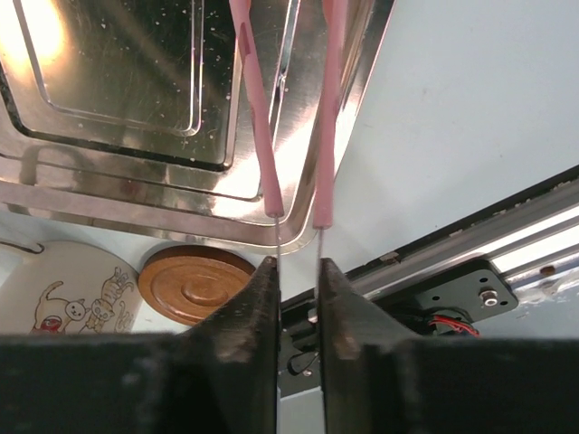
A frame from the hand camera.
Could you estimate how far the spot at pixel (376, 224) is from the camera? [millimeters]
277 mm

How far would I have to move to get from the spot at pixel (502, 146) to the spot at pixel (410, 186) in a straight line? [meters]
0.058 m

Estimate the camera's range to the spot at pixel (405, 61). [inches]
7.6 in

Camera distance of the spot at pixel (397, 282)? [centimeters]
31.8 cm

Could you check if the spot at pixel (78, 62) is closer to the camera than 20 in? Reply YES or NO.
YES

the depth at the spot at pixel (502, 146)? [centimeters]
22.4 cm

